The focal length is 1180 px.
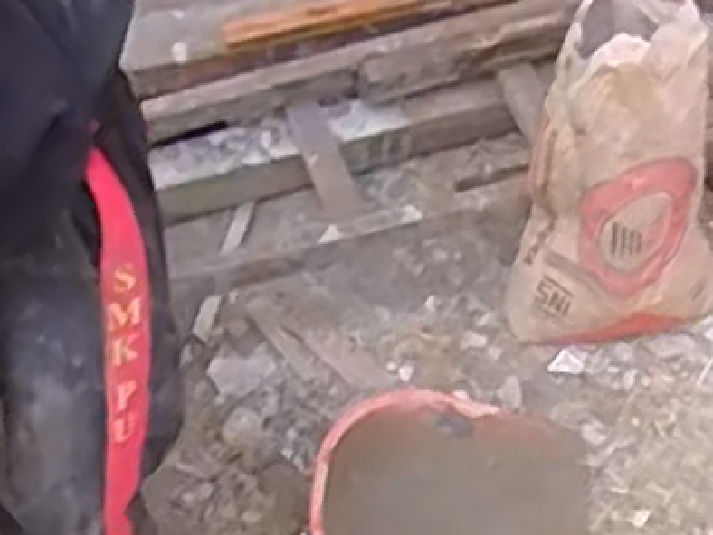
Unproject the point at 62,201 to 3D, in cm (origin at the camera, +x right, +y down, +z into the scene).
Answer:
(-25.2, -5.5, 107.7)

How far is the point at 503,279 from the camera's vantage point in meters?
2.03

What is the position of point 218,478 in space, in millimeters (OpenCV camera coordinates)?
(-206, 317, 1790)

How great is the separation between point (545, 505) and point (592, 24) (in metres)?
0.73

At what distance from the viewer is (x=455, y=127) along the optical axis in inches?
85.54

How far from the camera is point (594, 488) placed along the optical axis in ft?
5.68

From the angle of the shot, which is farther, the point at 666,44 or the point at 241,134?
the point at 241,134

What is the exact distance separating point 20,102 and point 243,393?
907 mm

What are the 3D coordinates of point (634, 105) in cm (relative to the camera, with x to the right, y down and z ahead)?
(38.0, -22.2, 160.7)

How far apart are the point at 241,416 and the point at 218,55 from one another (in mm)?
630

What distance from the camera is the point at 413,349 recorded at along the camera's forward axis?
1945 millimetres

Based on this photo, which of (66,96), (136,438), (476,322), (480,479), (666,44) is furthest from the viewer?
(476,322)

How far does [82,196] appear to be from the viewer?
108.3cm

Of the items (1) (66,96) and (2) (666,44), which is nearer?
(1) (66,96)

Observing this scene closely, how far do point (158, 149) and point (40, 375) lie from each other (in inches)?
37.92

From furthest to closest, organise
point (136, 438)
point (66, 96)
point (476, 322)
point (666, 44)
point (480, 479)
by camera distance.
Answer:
point (476, 322) → point (480, 479) → point (666, 44) → point (136, 438) → point (66, 96)

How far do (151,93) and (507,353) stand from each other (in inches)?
28.41

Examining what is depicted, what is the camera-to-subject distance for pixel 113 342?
44.65 inches

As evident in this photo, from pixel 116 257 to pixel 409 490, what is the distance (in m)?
0.76

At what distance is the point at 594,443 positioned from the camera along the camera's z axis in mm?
1800

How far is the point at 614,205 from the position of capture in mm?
1674

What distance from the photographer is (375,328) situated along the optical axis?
1962 millimetres

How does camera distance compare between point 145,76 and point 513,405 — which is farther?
point 145,76
